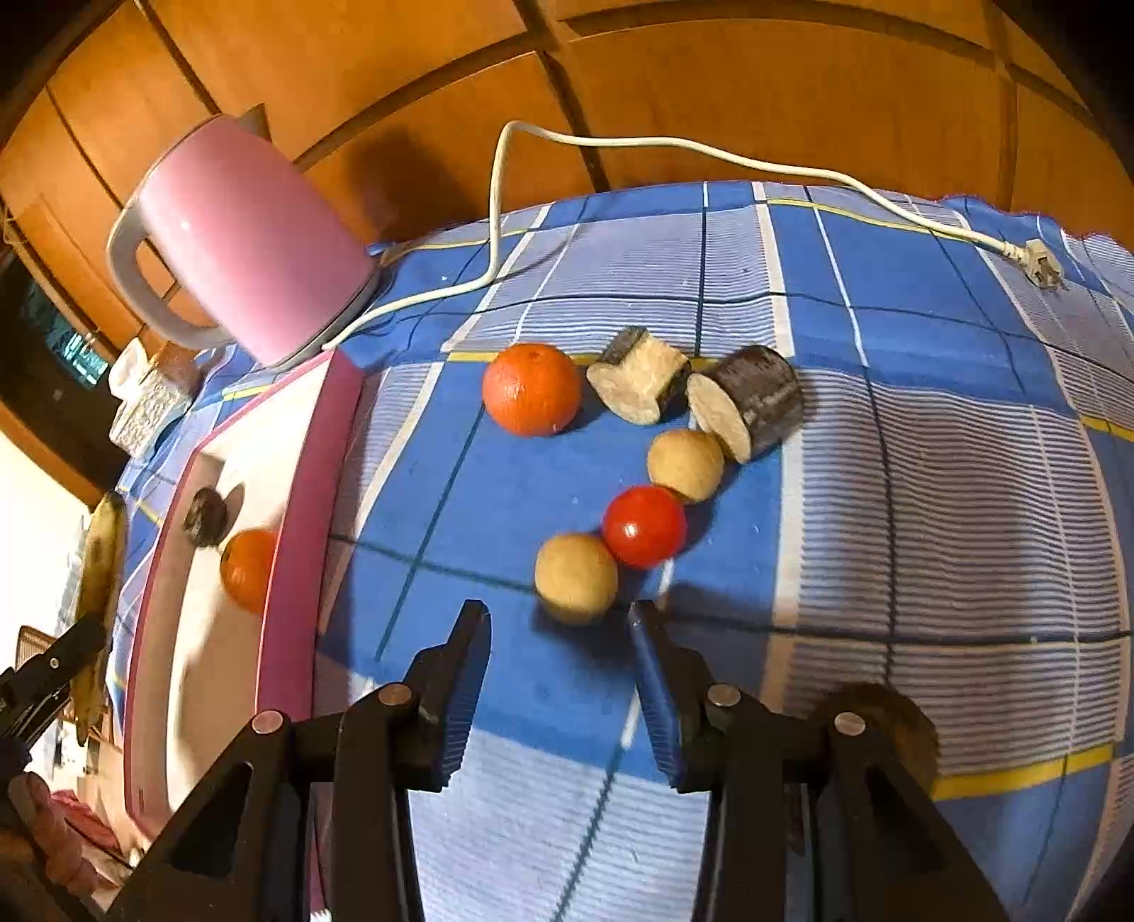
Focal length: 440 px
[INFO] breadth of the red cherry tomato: 26 millimeters
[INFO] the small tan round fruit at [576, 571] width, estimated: 25 millimeters
